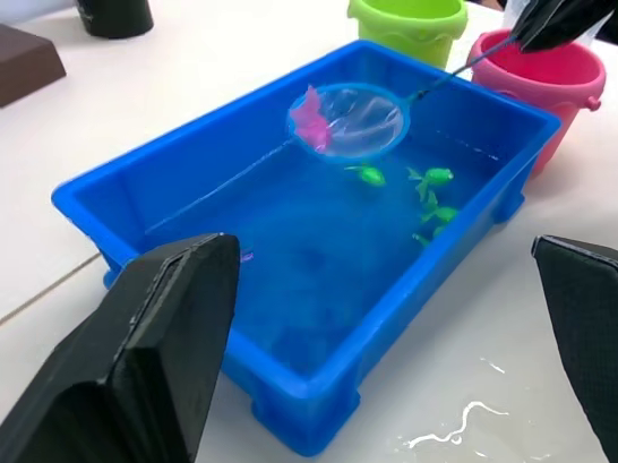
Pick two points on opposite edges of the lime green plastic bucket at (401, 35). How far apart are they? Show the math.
Real size ≈ 9.7 cm
Opposite edges: (358, 35), (462, 35)
Size in the image = 462 − 358 = 104 px
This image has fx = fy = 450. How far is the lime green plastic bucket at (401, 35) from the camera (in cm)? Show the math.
Distance from the camera = focal length × real size / size in the image = 450 × 9.7 / 104 = 42.0 cm
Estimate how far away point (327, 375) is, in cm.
17.7
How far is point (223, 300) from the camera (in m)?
0.085
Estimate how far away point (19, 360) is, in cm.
23.7
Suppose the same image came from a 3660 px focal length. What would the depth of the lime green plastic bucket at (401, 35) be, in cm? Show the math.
Distance from the camera = focal length × real size / size in the image = 3660 × 9.7 / 104 = 341.4 cm
